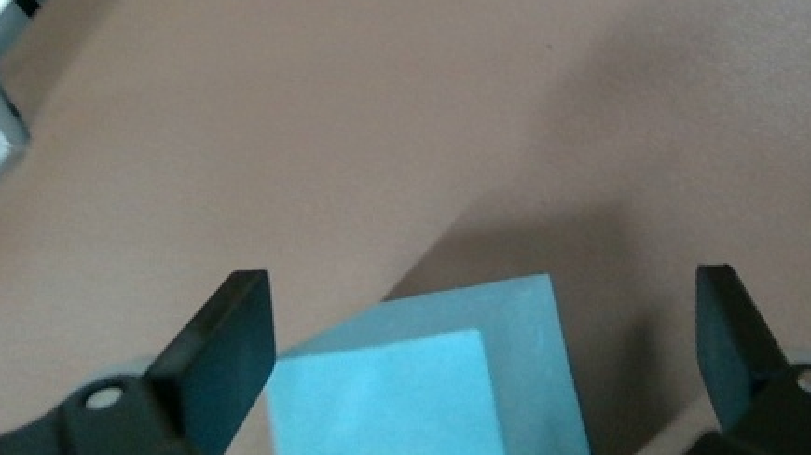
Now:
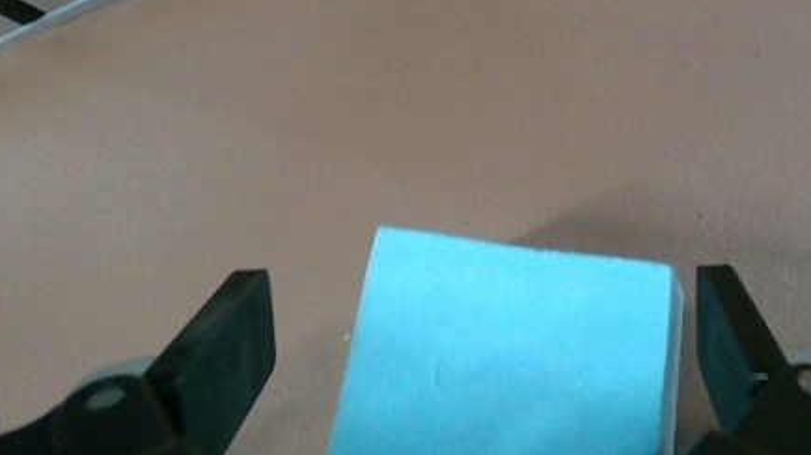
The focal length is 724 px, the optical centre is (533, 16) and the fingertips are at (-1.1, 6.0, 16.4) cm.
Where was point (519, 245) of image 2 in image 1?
[417, 290]
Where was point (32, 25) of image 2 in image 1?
out of view
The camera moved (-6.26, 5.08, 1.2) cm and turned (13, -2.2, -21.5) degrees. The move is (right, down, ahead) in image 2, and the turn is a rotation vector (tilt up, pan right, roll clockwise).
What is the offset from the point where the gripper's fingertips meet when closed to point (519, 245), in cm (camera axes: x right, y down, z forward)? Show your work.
In image 1: (417, 290)
Lens distortion: small
Without the rotation = (417, 290) rotated by (-13, 2.2, 21.5) degrees = (299, 425)
Disparity in x = 299 − 519 = -220 px
Pixels from centre = 299 − 533 = -234 px
Depth = (focal length × move right − pixels from centre × move ahead) / disparity = (724 × (-6.26) − (-234) × 1.2) / (-220) = (-4532.24 − (-280.8)) / (-220) = -4251.44 / (-220) = 19.3 cm
Right of the camera = (x − centre x) × depth / focal length = (519 − 533) × 19.3 / 724 = -0.4 cm
Down from the camera = (y − centre y) × depth / focal length = (245 − 16) × 19.3 / 724 = 6.1 cm
From the fingertips = (right, down, depth) − fingertips = (-0.4, 6.1, 19.3) − (-1.1, 6.0, 16.4) = (0.7, 0.1, 2.9) cm
Between the fingers? no
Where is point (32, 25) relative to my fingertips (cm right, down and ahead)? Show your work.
In image 1: out of view, so can't triangulate
Depth ≈ 26.1 cm
Right of the camera ≈ -18.3 cm
Down from the camera ≈ 0.3 cm
From the fingertips = (right, down, depth) − fingertips = (-18.3, 0.3, 26.1) − (-1.1, 6.0, 16.4) = (-17.2, -5.7, 9.7) cm
Between the fingers? no
